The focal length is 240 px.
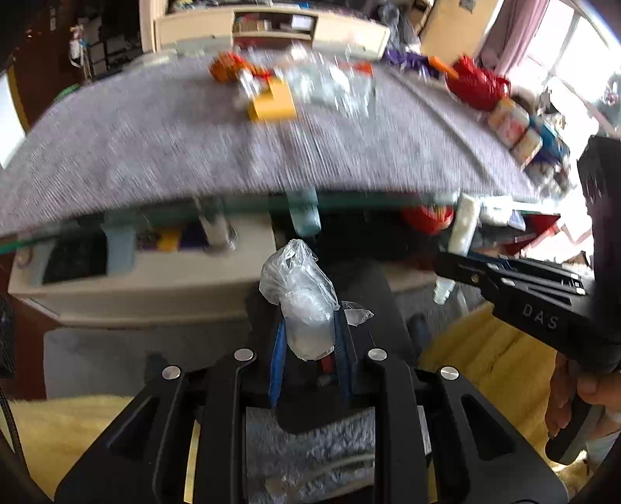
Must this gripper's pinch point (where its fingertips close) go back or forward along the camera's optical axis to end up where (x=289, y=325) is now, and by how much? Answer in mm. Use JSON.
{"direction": "back", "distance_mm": 24}

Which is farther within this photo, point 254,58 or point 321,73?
point 254,58

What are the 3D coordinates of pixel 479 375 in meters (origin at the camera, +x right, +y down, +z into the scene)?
(0.230, 0.172, 0.233)

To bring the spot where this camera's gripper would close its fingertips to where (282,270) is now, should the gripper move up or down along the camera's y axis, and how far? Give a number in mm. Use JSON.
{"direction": "up", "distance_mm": 24}

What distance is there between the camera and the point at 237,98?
0.227 meters

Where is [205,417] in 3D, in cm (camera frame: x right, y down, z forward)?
(-2.7, 4.2, 4.5)

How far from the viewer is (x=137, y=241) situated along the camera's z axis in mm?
278

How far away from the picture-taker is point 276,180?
0.167m

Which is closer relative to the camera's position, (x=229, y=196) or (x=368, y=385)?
(x=368, y=385)

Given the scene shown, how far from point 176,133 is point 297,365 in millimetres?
279

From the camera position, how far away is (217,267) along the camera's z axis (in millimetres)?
296

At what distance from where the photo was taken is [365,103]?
252 millimetres

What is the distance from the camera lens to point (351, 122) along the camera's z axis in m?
0.235

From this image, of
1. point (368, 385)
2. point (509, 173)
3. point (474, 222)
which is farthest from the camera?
point (509, 173)

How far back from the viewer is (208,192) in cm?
15.2

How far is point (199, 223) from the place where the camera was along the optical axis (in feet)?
1.021

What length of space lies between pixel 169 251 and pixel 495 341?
477 millimetres

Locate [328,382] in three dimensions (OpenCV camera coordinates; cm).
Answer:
(2.0, 15.6, 25.0)

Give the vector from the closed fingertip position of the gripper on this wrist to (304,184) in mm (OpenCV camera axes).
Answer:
(-5, -82, 40)

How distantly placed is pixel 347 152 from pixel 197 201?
13.3cm

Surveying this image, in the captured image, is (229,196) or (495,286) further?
(229,196)

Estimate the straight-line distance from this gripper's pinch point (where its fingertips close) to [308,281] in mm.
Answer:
23

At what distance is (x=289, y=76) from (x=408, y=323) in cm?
56.2

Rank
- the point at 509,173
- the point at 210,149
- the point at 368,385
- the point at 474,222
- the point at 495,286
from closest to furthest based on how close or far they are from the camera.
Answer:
the point at 368,385 < the point at 495,286 < the point at 474,222 < the point at 210,149 < the point at 509,173

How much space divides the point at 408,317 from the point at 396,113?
18.50 inches

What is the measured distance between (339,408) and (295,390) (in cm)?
5.6

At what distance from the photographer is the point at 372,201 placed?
0.187m
